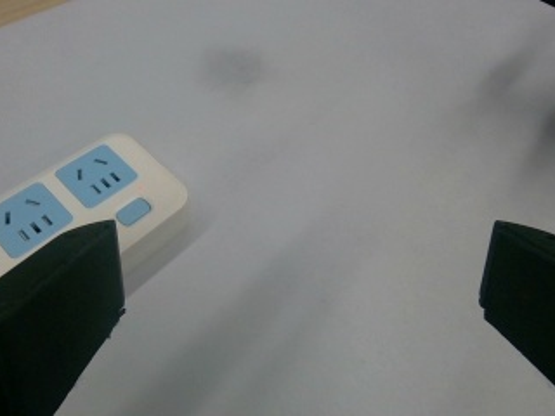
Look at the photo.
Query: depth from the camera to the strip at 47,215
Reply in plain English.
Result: 7.6 in or so.
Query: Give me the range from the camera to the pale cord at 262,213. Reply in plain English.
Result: I can't tell, because I don't see any pale cord.
